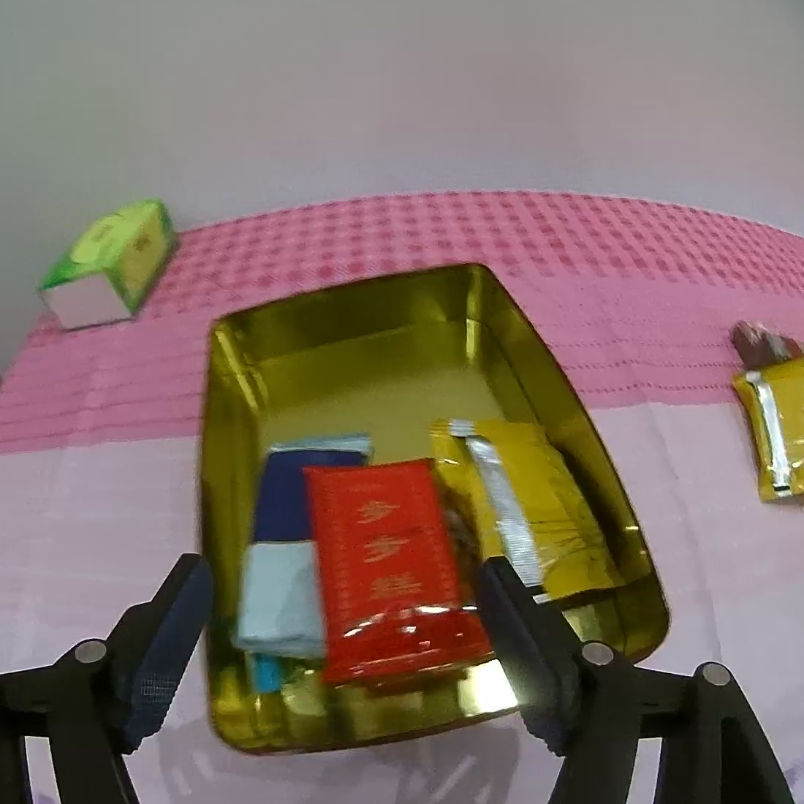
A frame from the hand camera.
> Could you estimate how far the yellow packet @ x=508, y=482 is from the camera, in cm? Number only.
18.3
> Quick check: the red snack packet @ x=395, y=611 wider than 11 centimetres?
Nope.
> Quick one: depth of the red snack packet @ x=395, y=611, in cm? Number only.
14.5
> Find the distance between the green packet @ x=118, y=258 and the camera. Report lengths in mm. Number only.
338
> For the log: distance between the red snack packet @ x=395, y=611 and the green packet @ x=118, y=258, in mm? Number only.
362
